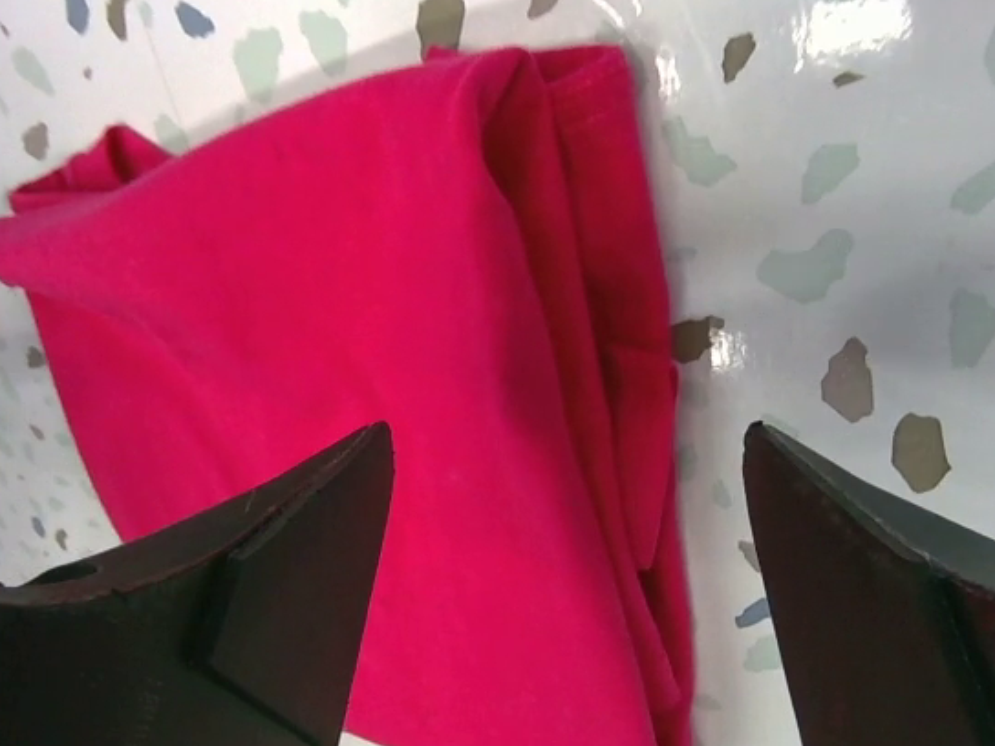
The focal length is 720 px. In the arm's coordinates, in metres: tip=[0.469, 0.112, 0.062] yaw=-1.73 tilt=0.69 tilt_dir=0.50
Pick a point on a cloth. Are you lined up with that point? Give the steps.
Cloth: pixel (324, 218)
Where the gripper would land, going straight down: (634, 382)
Error right in the picture: about -0.082 m
Error up in the picture: about 0.037 m
Picture right, in the arm's axes = (cos(yaw), sin(yaw)) = (cos(-1.73), sin(-1.73)) = (-0.159, -0.987)
Picture up, in the arm's axes = (-sin(yaw), cos(yaw)) = (0.987, -0.159)
Move = error right * picture right + error up * picture up = -0.082 * (-0.159, -0.987) + 0.037 * (0.987, -0.159) = (0.050, 0.075) m
Target = tip + move = (0.469, 0.112) + (0.050, 0.075) = (0.519, 0.187) m
Distance to move = sqrt(0.050^2 + 0.075^2) = 0.090 m
Lined up (within 0.02 m)? 0.090 >= 0.02, so no
